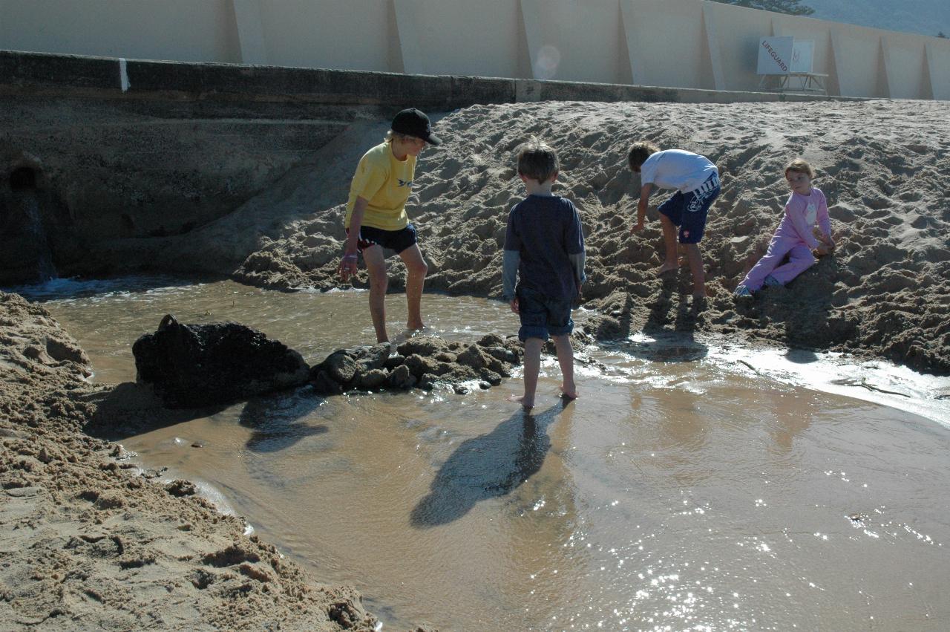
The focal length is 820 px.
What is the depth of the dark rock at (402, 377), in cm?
470.3
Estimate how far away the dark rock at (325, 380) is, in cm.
462.1
